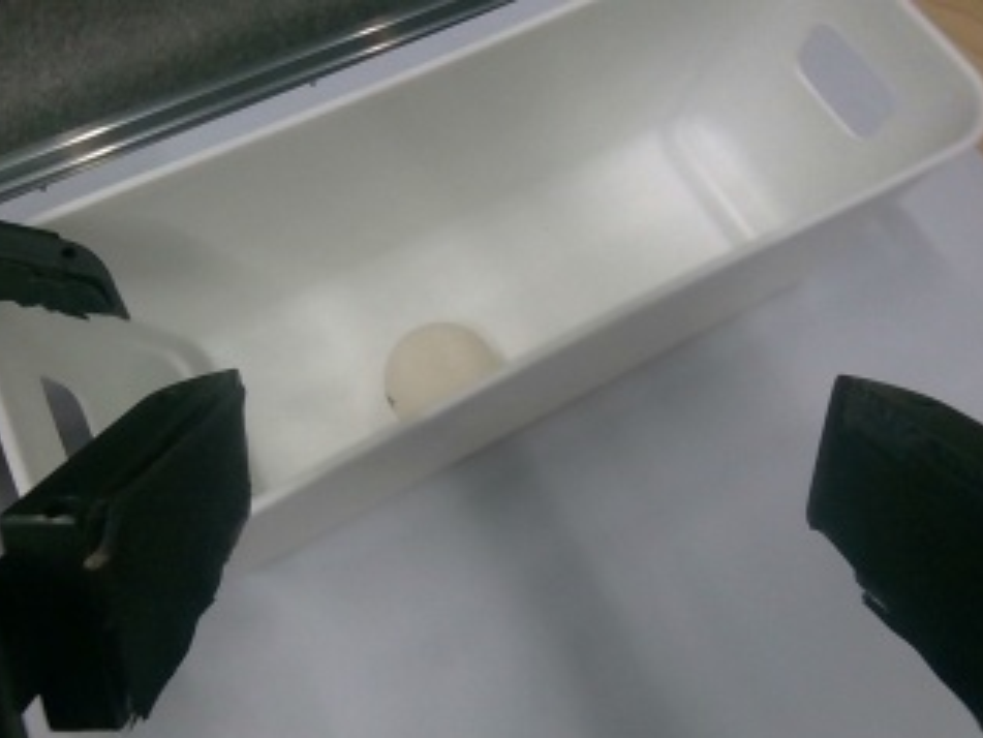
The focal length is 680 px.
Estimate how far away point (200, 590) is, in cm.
7.7
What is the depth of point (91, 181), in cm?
29.7
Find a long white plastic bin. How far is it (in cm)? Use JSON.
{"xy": [556, 181], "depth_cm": 28.6}
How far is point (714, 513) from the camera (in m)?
0.246
